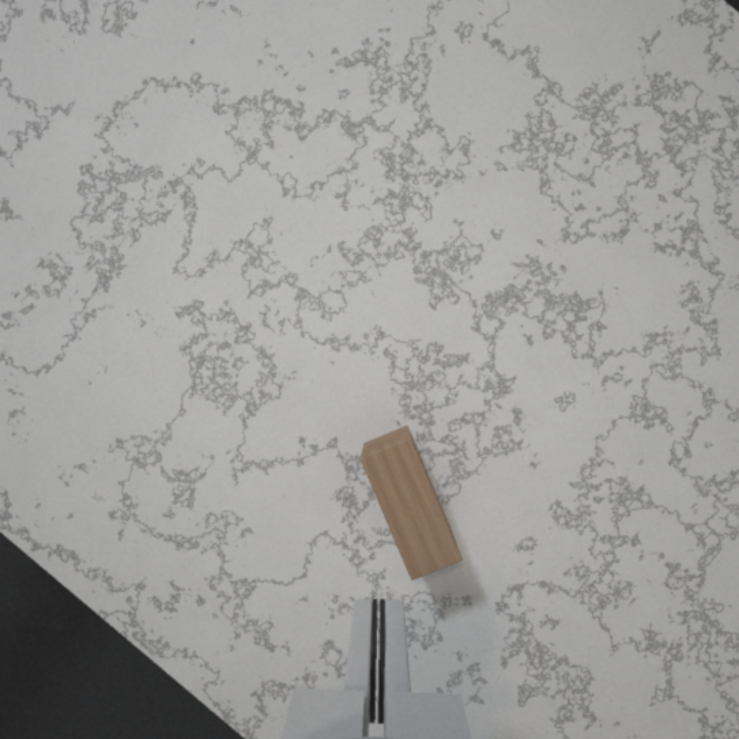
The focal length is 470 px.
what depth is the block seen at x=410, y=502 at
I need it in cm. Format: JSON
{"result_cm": 27.9}
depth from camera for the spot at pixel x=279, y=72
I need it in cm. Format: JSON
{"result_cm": 32.7}
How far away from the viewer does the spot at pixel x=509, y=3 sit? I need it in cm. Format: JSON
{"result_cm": 31.9}
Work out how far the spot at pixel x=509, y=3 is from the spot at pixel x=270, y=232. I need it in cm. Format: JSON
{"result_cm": 22.5}
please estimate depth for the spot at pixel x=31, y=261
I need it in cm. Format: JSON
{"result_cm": 33.7}
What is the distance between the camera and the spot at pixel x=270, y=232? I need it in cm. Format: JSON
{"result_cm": 33.0}
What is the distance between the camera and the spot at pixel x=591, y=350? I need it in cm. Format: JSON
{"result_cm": 32.4}
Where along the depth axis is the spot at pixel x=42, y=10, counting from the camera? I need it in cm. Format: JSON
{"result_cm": 33.2}
